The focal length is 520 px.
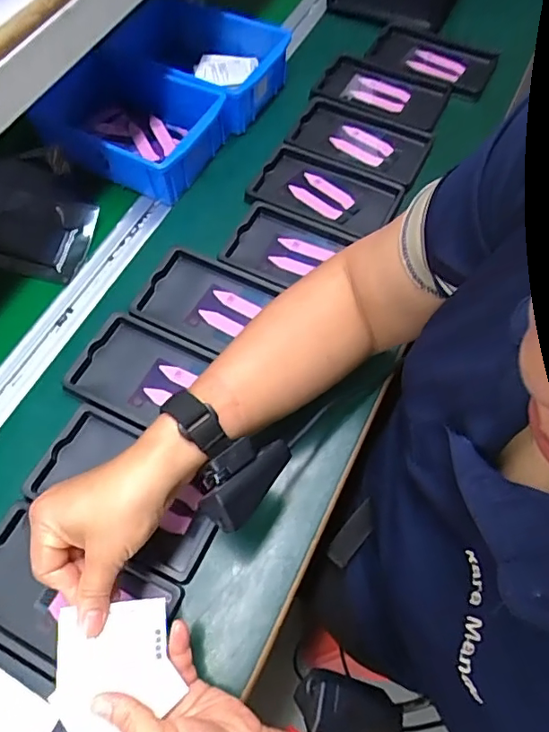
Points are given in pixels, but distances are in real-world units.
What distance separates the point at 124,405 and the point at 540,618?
37.5cm

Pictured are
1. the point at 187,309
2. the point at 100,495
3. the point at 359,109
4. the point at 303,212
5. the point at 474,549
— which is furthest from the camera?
the point at 359,109

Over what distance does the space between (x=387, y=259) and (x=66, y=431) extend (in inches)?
12.09

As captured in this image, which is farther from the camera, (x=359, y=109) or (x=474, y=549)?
(x=359, y=109)

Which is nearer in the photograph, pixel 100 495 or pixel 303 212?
pixel 100 495

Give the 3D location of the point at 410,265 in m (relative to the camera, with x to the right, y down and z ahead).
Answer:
(0.089, -0.066, 0.345)

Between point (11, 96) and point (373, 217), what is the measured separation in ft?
1.178

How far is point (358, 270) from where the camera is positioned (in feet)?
1.275

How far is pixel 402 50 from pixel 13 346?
0.613 metres

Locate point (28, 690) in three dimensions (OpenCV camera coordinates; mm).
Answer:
(-181, 239, 386)

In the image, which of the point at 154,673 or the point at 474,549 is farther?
the point at 154,673

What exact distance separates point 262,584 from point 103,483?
165mm

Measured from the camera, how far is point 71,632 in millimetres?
341

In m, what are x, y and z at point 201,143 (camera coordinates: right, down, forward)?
(-0.080, -0.242, 0.572)

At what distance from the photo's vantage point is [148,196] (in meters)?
0.602

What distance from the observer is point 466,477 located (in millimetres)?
261

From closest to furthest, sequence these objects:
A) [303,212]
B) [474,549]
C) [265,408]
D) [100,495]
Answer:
1. [474,549]
2. [100,495]
3. [265,408]
4. [303,212]

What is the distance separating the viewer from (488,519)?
0.771 feet

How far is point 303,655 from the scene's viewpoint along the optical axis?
0.725 m

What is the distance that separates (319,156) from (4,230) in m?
0.366

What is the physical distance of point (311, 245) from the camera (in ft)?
1.854

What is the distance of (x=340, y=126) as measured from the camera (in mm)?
646

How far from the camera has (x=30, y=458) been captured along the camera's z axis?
1.536 feet
